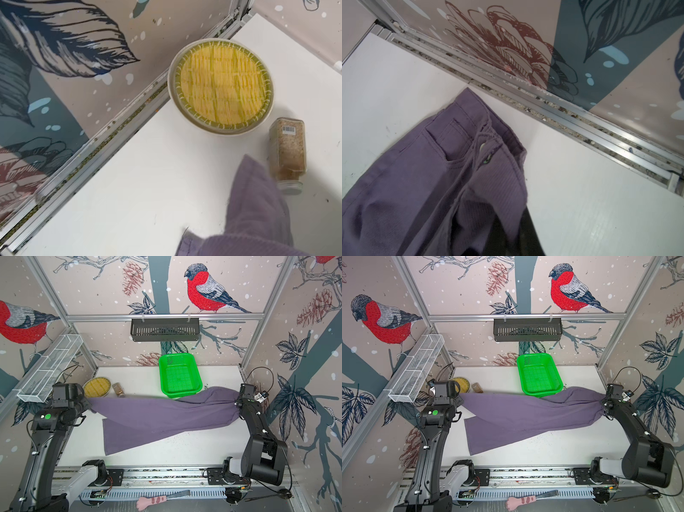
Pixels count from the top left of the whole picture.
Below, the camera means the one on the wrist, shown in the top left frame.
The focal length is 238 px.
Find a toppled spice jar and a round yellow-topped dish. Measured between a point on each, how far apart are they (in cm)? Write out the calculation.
Toppled spice jar: pixel (287, 152), depth ≈ 37.7 cm
Round yellow-topped dish: pixel (221, 84), depth ≈ 44.9 cm
Gap in the image plane ≈ 15.7 cm
Depth gap = 44.9 - 37.7 = 7.2 cm
Distance = √(gap in the image plane² + depth gap²) = √(15.7² + 7.2²) = 17.3 cm
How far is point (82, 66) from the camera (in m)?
0.32
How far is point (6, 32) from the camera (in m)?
0.22
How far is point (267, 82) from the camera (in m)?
0.45
